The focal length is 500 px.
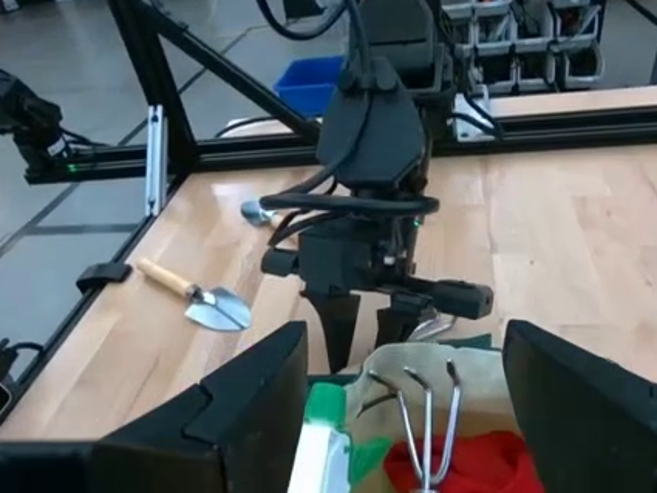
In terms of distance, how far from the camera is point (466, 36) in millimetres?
2160

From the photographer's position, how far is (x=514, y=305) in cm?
44.1

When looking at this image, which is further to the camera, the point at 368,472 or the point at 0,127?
the point at 0,127

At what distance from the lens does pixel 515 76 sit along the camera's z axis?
2.20 metres

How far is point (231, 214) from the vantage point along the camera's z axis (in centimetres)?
65.8

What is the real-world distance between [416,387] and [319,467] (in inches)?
3.40

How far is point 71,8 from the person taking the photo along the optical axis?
17.753ft

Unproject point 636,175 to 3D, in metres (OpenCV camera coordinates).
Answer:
(0.361, -0.083, 0.565)

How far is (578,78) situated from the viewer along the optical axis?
2.14 metres

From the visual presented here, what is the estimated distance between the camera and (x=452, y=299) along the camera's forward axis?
0.33m

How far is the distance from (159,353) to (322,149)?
0.28 meters

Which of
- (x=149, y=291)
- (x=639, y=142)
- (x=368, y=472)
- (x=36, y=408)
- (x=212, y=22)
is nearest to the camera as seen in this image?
(x=368, y=472)

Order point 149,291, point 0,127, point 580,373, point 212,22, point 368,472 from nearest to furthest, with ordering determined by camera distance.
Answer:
point 580,373 → point 368,472 → point 149,291 → point 0,127 → point 212,22

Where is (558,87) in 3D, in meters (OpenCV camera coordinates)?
(1.033, -0.713, 2.186)

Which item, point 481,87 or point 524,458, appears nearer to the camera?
point 524,458

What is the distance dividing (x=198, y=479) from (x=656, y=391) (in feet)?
0.20

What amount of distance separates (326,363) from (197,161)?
45.3cm

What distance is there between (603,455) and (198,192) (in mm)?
700

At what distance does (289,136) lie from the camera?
75.8 centimetres

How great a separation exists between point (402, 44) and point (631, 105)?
514 mm

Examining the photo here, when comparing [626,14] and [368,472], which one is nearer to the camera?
[368,472]

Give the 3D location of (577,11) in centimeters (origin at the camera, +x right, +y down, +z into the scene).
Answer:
(103.1, -97.3, 201.5)

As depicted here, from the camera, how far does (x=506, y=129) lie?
26.53 inches
